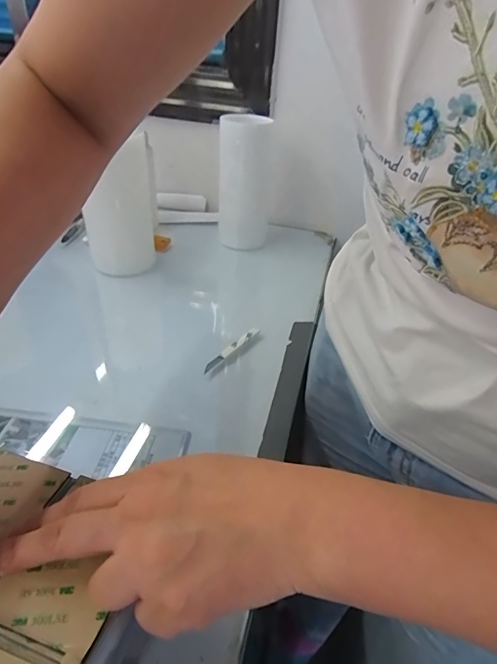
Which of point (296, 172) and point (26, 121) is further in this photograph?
point (296, 172)

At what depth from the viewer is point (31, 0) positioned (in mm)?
734

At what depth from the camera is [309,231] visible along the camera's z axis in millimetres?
847

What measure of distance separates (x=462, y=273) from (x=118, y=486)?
19.5 centimetres

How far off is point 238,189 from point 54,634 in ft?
2.17

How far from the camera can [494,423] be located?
0.797 ft

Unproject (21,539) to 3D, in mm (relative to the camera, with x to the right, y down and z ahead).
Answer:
(-116, 107, 200)

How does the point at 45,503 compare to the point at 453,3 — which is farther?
the point at 45,503

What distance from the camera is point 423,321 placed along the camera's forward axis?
267 mm

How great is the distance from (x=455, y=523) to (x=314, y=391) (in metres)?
0.27

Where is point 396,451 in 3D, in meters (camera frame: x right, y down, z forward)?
(0.121, 0.098, 0.325)

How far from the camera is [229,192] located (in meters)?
0.71

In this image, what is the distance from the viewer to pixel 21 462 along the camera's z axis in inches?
10.29

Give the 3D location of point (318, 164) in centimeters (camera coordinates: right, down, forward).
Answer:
(13.6, -32.3, 81.3)

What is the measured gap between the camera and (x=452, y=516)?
0.17m

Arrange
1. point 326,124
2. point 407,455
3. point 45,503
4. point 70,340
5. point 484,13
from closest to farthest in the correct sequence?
1. point 484,13
2. point 45,503
3. point 407,455
4. point 70,340
5. point 326,124

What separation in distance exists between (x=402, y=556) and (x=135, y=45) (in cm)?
29.3

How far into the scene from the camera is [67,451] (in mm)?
376

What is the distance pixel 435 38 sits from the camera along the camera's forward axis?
0.14 metres

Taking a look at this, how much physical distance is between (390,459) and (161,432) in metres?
0.22

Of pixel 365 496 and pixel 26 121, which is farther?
pixel 26 121

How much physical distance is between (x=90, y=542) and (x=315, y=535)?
106mm

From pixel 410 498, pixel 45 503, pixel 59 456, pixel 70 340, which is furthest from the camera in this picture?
pixel 70 340
